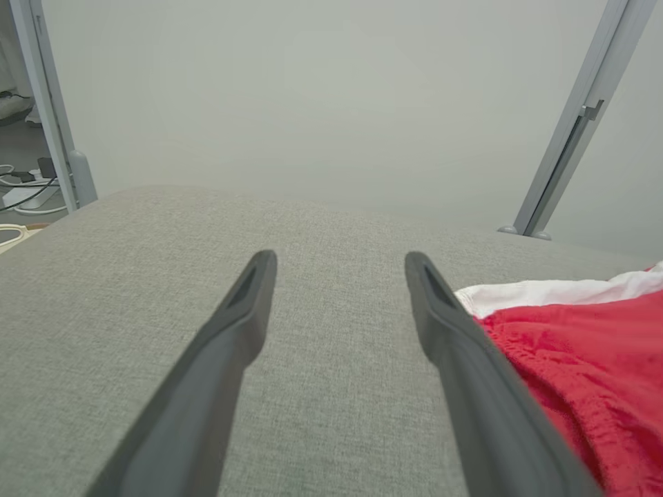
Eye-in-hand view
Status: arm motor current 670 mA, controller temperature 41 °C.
Query: What distance is there between the garment near (x=634, y=373) and point (x=168, y=87), in m? Number only.
Result: 0.820
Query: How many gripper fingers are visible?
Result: Two gripper fingers are visible.
Query: Which is nearest the camera out of the garment near (x=634, y=373) and point (x=365, y=455)?
Result: point (x=365, y=455)
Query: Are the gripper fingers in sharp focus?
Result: No, the gripper fingers look blurry.
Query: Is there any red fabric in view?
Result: Yes, there is red fabric on the right side.
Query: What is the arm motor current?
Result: The arm motor current is 670 mA.
